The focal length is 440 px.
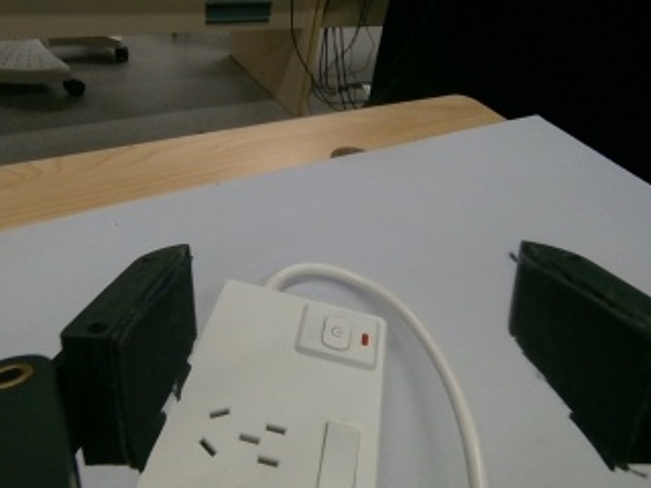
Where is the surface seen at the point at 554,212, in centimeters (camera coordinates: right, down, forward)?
(19.0, -2.6, 37.5)

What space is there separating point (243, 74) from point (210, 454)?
1.877 meters

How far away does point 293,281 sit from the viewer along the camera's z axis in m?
0.262

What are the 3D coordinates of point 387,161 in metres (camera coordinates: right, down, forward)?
(0.053, -0.070, 0.381)

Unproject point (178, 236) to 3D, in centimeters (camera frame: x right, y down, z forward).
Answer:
(-9.2, -0.4, 27.0)

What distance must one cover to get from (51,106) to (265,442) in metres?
1.612

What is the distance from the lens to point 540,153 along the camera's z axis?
449 mm

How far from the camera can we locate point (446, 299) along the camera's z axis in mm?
279

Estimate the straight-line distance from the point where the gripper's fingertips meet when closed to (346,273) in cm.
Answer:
14.8

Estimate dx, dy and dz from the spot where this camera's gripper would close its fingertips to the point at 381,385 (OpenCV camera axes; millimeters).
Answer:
(20, 55, 84)

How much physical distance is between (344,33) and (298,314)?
161.6 centimetres

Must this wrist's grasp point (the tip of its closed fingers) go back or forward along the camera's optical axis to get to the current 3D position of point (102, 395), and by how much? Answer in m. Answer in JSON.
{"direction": "back", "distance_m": 0.050}

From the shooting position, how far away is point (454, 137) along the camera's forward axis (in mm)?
438

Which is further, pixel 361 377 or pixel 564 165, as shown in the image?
pixel 564 165

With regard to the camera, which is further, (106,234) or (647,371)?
(106,234)

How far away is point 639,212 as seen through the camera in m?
0.401

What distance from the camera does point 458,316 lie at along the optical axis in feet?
0.887

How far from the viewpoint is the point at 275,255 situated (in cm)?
27.6

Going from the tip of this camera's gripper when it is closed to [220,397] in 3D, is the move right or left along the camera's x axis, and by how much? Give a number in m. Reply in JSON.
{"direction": "left", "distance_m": 0.047}

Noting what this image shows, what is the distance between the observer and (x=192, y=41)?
1.981 m

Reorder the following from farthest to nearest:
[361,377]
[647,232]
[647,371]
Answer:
[647,232]
[361,377]
[647,371]

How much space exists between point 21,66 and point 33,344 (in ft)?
5.076

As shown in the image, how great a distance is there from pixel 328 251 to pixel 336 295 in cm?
3.8

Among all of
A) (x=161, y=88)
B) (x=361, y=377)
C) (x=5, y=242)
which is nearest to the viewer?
(x=361, y=377)

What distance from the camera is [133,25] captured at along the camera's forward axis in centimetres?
115.3

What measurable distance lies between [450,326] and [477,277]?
5.2 cm
